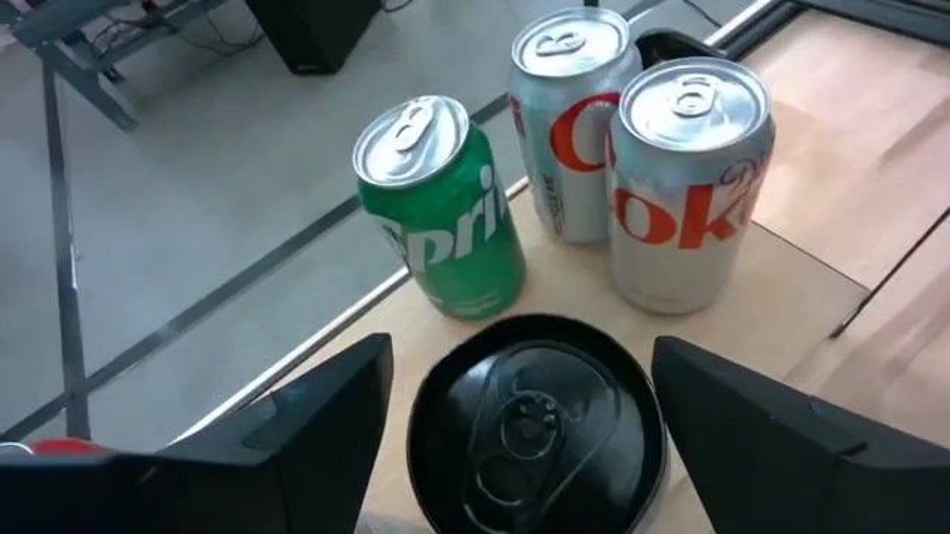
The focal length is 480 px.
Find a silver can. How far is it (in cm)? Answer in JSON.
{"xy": [690, 138], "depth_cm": 17.6}
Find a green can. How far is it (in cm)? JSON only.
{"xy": [434, 198], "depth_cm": 20.4}
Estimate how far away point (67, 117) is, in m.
2.54
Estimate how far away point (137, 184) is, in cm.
205.2
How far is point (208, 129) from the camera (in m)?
2.14
